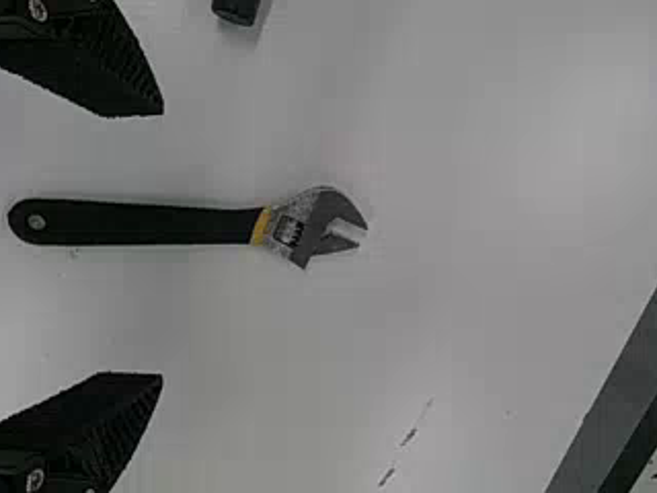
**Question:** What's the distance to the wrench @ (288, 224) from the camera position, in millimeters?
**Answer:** The camera is 257 millimeters from the wrench @ (288, 224).

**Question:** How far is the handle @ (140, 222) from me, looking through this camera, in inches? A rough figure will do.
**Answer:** About 10 inches from the camera.

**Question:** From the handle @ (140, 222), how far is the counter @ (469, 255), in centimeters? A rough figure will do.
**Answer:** 20 centimeters or so.

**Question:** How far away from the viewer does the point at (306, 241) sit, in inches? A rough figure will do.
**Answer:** I'd estimate 10 inches.

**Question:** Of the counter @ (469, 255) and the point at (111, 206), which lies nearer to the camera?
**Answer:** That's the point at (111, 206).

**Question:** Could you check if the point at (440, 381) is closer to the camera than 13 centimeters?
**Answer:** no

